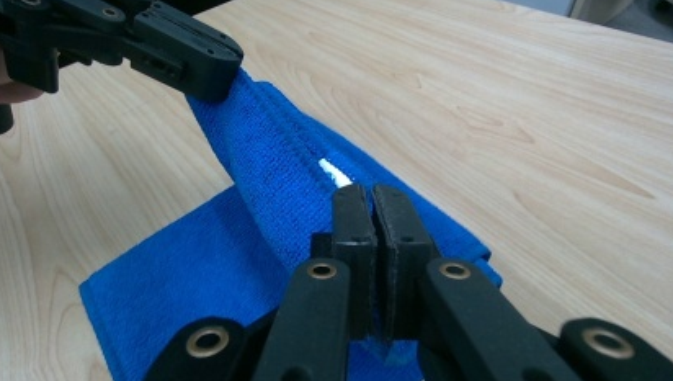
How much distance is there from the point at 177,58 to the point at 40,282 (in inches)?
6.61

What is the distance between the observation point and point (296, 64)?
0.342 metres

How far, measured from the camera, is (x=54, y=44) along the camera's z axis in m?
0.122

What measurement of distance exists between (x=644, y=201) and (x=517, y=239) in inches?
3.16

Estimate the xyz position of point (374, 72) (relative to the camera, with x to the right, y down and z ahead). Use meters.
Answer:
(0.034, -0.106, 0.319)

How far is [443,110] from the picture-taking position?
0.899 ft

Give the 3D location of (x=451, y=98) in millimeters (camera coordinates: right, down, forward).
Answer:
(92, -73, 283)

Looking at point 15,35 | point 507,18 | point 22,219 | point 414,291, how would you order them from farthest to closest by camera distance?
point 507,18 → point 22,219 → point 15,35 → point 414,291

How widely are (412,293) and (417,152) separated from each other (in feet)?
0.601

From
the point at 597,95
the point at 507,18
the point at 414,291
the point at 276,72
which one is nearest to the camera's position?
the point at 414,291

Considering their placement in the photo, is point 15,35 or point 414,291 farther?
point 15,35

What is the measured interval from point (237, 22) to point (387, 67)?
0.212 m

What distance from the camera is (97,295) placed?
6.96 inches

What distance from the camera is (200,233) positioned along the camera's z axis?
19.3 cm

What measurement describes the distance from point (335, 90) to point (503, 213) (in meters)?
0.172

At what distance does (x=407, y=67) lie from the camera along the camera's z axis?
31.9 centimetres

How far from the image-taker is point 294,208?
0.106 meters

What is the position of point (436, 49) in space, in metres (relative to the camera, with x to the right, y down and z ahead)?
(0.095, -0.133, 0.334)

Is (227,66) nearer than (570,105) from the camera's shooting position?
Yes

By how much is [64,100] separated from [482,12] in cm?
43.4

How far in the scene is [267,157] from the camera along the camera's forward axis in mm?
126

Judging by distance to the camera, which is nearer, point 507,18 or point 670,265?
point 670,265

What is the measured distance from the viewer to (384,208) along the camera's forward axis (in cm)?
8.8
